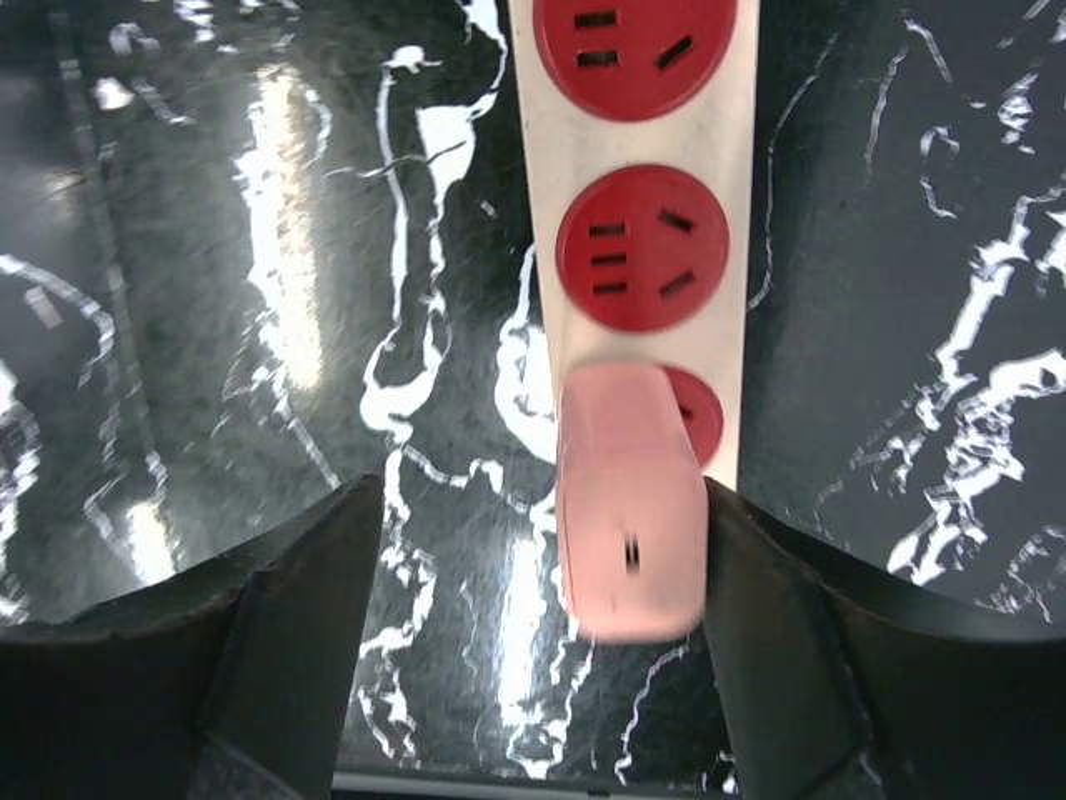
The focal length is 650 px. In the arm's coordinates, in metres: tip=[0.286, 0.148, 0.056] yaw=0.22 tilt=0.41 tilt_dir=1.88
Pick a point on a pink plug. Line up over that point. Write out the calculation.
Pink plug: at (630, 492)
Going straight down, the gripper lands at: (539, 402)
Offset right in the image: about 0.019 m
Offset up in the image: about 0.017 m (measured parallel to the ground, though from here the point appears below the landing spot)
Image right, in the arm's axes = (cos(yaw), sin(yaw)) = (cos(0.22), sin(0.22)) = (0.976, 0.218)
Image up, in the arm's axes = (-sin(yaw), cos(yaw)) = (-0.218, 0.976)
Move = offset right * image right + offset up * image up = 0.019 * (0.976, 0.218) + 0.017 * (-0.218, 0.976) = (0.015, 0.021) m
Target = tip + move = (0.286, 0.148) + (0.015, 0.021) = (0.301, 0.169) m
Length of the move = sqrt(0.015^2 + 0.021^2) = 0.026 m
Lined up before moving (within 0.02 m)? 0.026 >= 0.02, so no
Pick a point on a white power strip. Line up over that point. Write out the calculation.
White power strip: at (702, 140)
Going straight down, the gripper lands at: (539, 402)
Offset right in the image: about 0.034 m
Offset up in the image: about 0.073 m
Image right, in the arm's axes = (cos(yaw), sin(yaw)) = (cos(0.22), sin(0.22)) = (0.976, 0.218)
Image up, in the arm's axes = (-sin(yaw), cos(yaw)) = (-0.218, 0.976)
Move = offset right * image right + offset up * image up = 0.034 * (0.976, 0.218) + 0.073 * (-0.218, 0.976) = (0.017, 0.079) m
Target = tip + move = (0.286, 0.148) + (0.017, 0.079) = (0.303, 0.227) m
Length of the move = sqrt(0.017^2 + 0.079^2) = 0.081 m
Lined up before moving (within 0.02 m)? 0.081 >= 0.02, so no
